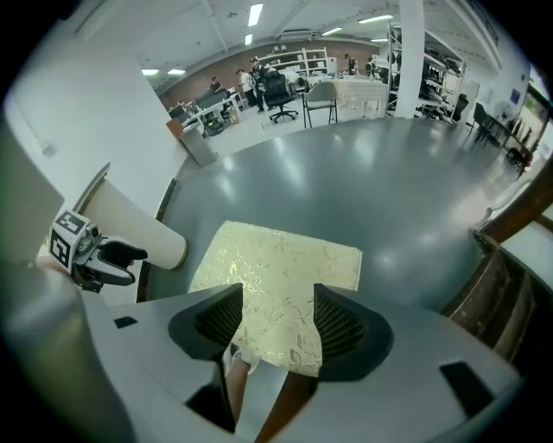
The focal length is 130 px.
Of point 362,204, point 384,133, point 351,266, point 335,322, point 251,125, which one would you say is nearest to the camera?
point 335,322

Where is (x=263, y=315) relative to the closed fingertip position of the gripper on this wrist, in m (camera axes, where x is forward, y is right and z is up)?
(0.095, -0.017, -0.112)

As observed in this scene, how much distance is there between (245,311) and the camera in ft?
0.690

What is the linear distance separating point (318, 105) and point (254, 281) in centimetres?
216.9

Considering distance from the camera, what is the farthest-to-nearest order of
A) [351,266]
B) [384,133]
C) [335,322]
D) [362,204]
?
[384,133], [362,204], [351,266], [335,322]

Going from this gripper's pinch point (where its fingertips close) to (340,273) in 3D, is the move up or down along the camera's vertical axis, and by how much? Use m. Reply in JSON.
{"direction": "down", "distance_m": 0.041}

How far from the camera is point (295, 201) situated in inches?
32.36

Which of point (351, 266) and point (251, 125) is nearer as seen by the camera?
point (351, 266)

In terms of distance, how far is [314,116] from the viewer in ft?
6.639

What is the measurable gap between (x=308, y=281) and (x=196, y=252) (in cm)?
84.5

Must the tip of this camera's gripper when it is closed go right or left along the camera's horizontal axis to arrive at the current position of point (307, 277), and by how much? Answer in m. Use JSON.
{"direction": "right", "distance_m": 0.061}

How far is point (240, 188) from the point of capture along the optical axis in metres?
1.029

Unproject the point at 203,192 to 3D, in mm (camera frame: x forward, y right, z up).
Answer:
(1158, -711, 282)

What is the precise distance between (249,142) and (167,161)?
4.353 feet

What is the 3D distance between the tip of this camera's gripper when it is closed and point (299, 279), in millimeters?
133

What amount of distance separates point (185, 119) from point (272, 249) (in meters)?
4.431

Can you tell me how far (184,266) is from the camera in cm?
75.9

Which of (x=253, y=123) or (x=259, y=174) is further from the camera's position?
(x=253, y=123)

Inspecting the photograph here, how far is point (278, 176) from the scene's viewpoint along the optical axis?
992 millimetres

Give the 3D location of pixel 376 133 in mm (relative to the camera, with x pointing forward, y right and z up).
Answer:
(1084, 1108, 979)

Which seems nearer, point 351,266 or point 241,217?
point 351,266

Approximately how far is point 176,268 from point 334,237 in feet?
3.418

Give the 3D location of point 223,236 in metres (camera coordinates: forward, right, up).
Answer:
(0.315, -0.135, -0.038)

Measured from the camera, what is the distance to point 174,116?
242.0cm

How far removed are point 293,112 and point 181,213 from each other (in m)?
2.842

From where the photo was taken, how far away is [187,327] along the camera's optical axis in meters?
0.038

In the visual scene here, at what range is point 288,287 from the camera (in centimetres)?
21.7
